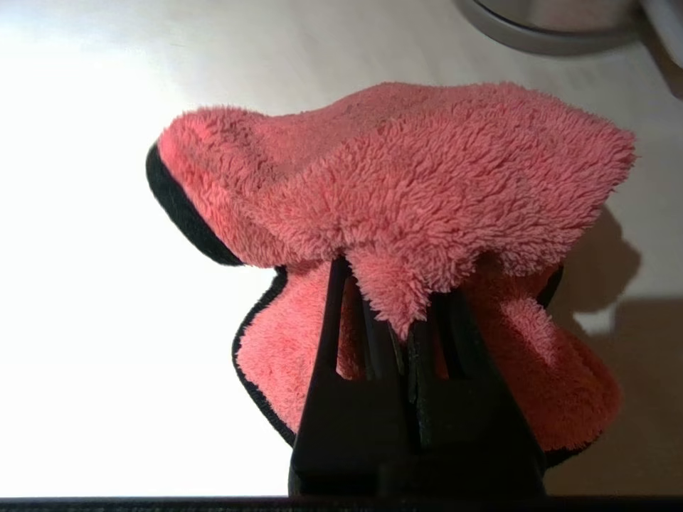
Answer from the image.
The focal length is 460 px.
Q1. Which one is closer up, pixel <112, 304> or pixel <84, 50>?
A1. pixel <112, 304>

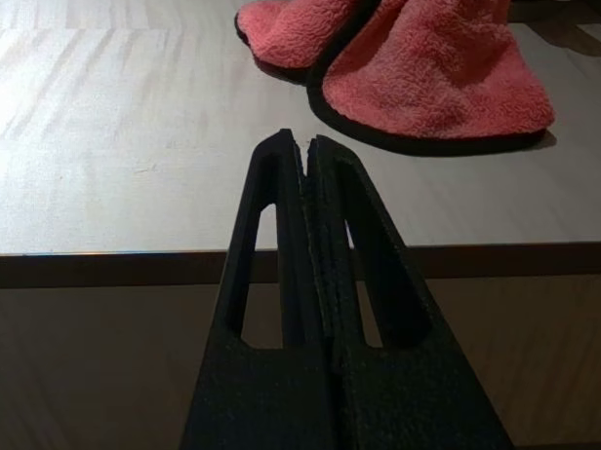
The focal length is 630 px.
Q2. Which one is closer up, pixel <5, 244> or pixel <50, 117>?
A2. pixel <5, 244>

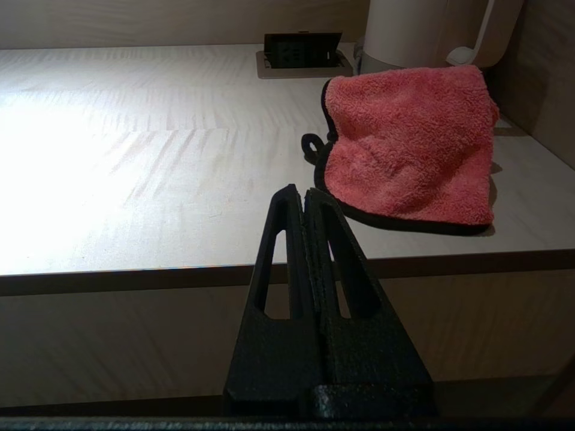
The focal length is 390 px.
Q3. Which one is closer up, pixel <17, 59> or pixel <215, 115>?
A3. pixel <215, 115>

